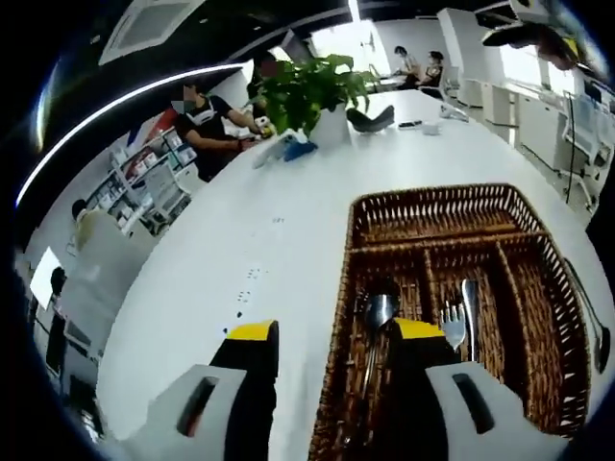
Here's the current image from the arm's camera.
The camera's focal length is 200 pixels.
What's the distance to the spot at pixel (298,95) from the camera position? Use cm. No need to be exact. Approximately 44 centimetres
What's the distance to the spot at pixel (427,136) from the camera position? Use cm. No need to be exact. Approximately 48 centimetres
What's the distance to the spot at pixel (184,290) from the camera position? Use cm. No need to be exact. Approximately 33 centimetres
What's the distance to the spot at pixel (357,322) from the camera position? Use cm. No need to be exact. Approximately 20 centimetres
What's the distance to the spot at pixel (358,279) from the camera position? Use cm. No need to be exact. Approximately 22 centimetres
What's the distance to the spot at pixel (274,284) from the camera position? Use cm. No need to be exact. Approximately 27 centimetres
